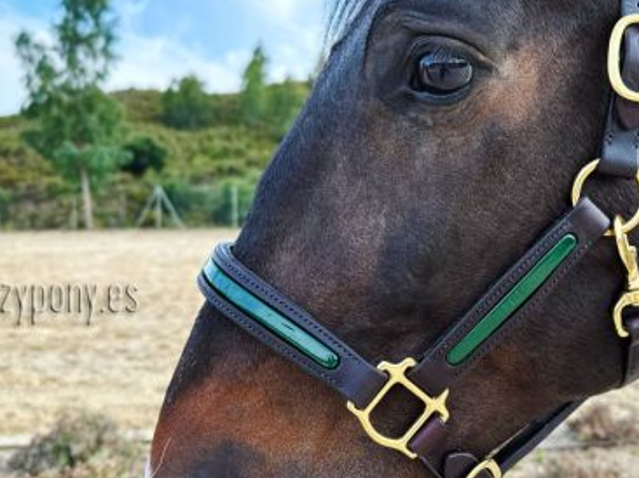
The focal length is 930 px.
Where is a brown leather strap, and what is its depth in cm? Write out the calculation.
Pixel: (439, 353)
Endpoints: (419, 386), (597, 208)
Size in the image = sqrt((597 - 419)**2 + (386 - 208)**2) = 252 px
True size ~ 16.4 cm
Distance from the camera = focal length * true size / size in the image = 930 * 16.4 / 252 = 60.5 cm
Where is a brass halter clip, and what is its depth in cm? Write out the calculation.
Pixel: (632, 281)
Endpoints: (620, 215), (627, 337)
Size in the image = sqrt((627 - 620)**2 + (337 - 215)**2) = 122 px
True size ~ 8.1 cm
Distance from the camera = focal length * true size / size in the image = 930 * 8.1 / 122 = 61.7 cm
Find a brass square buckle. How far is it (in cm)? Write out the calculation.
Pixel: (416, 391)
Endpoints: (379, 445), (416, 363)
Size in the image = sqrt((416 - 379)**2 + (445 - 363)**2) = 90 px
True size ~ 5.9 cm
Distance from the camera = focal length * true size / size in the image = 930 * 5.9 / 90 = 61.0 cm
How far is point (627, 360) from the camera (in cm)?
63.5
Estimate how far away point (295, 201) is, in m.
0.623
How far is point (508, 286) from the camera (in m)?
0.604
